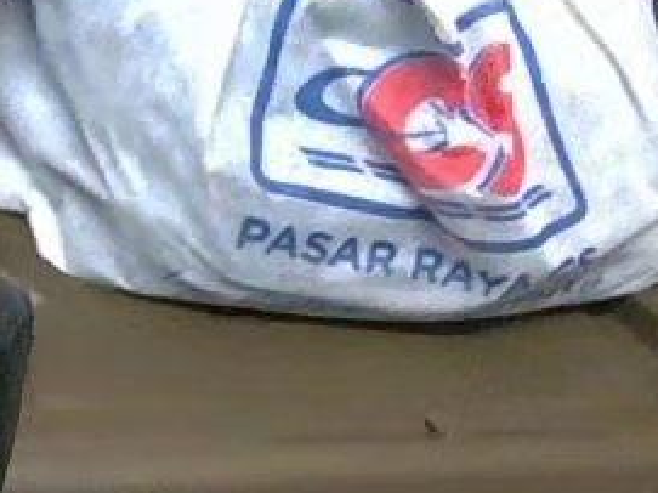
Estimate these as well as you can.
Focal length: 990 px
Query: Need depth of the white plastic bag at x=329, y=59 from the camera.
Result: 0.403 meters.
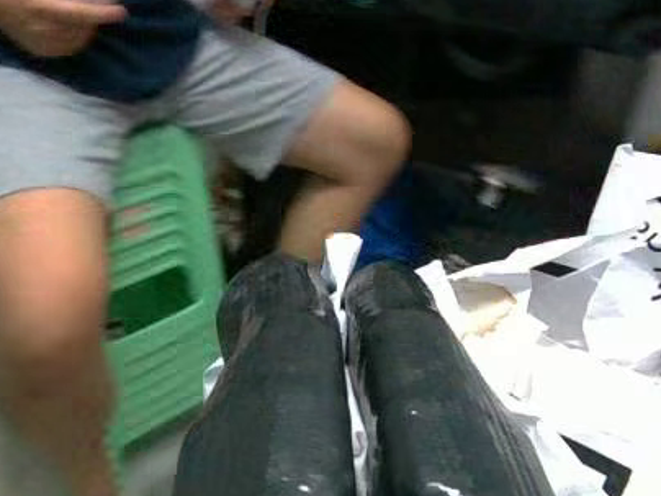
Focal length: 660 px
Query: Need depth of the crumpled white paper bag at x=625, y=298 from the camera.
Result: 0.119 meters.
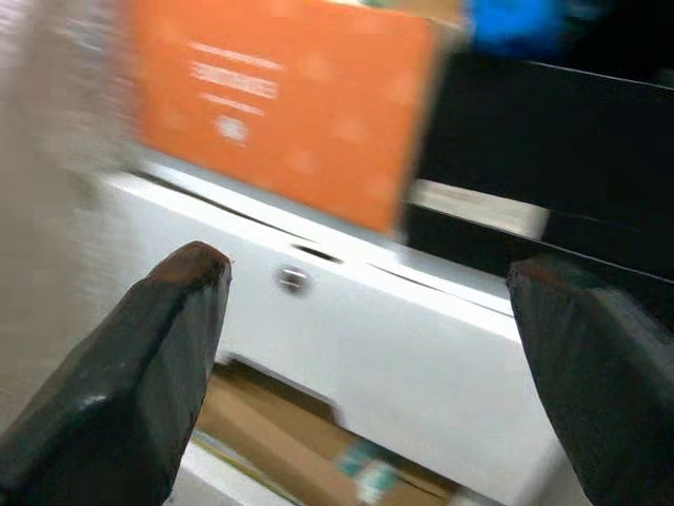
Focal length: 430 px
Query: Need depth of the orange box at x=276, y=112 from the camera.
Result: 0.320 meters.
